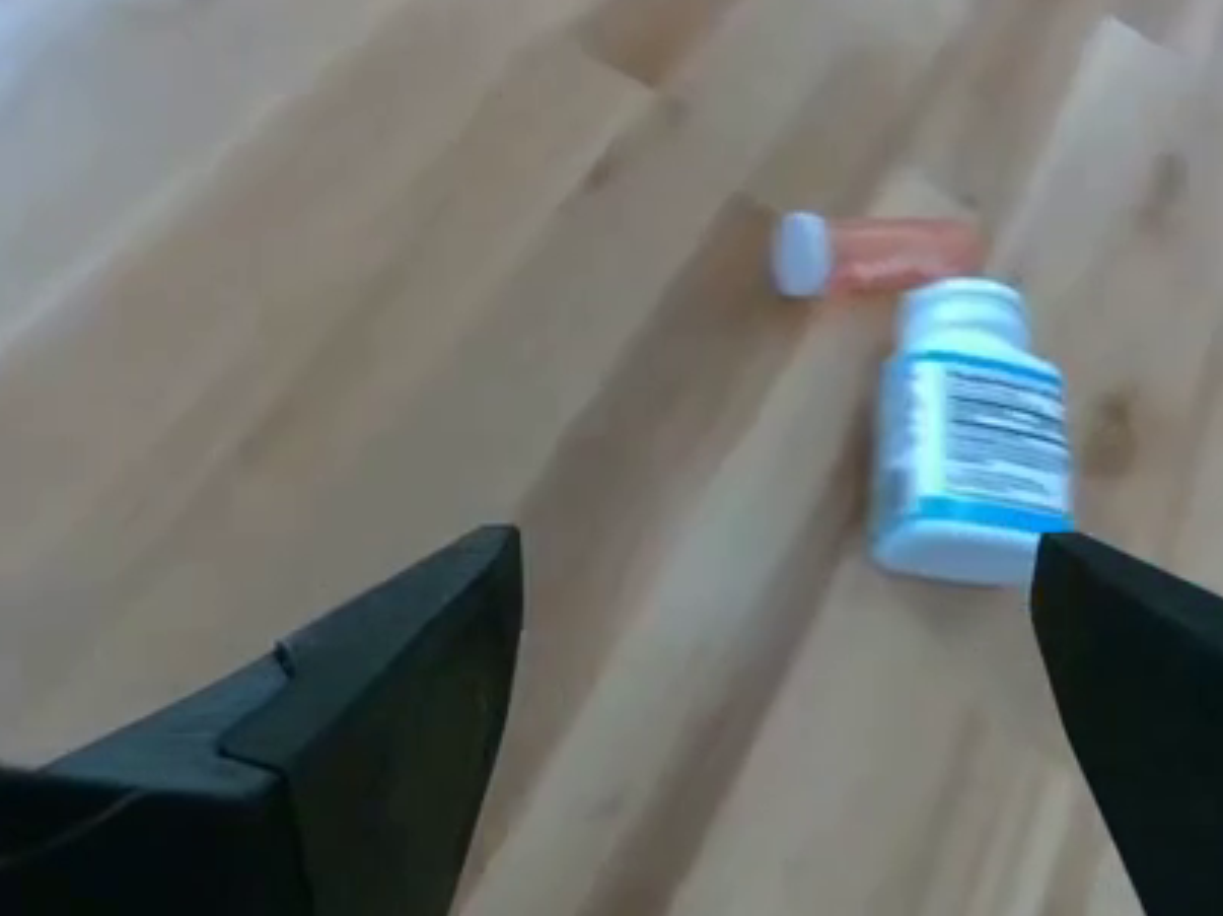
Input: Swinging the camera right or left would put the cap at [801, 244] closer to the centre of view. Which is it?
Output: right
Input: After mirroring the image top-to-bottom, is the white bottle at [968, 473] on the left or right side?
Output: right
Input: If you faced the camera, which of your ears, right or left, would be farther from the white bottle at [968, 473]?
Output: right
